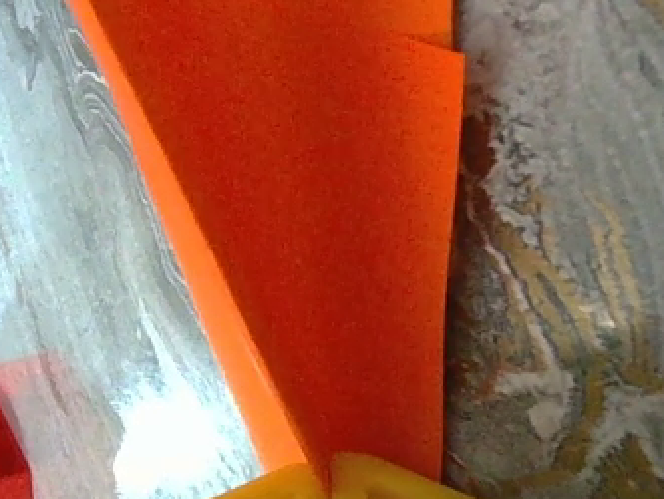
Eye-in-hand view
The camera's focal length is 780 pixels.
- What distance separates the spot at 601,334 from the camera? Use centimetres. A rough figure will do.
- 7 cm
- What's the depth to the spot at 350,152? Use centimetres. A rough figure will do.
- 8 cm
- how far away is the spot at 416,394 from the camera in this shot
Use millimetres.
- 84 mm
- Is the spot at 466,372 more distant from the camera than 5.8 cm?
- Yes
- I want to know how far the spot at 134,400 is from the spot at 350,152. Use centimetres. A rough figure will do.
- 11 cm
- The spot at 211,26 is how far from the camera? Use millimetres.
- 88 mm
